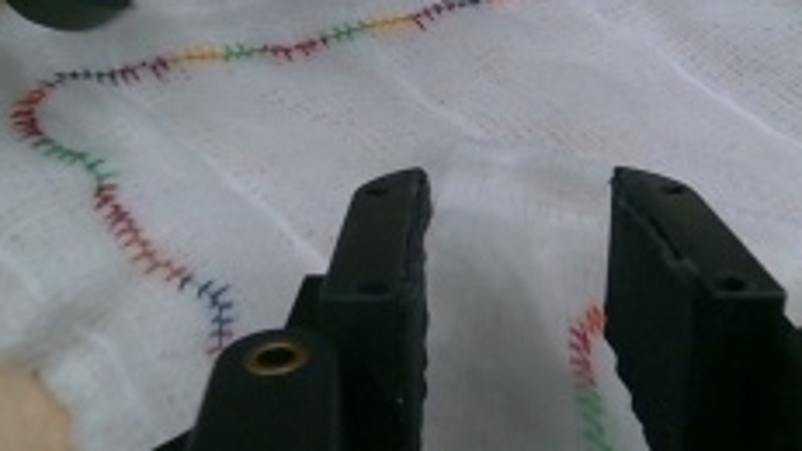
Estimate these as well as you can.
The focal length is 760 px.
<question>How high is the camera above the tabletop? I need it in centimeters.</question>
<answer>13.1 centimeters.</answer>
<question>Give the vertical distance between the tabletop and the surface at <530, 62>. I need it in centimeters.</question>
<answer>0.0 centimeters.</answer>
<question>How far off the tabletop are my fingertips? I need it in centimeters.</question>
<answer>3.2 centimeters.</answer>
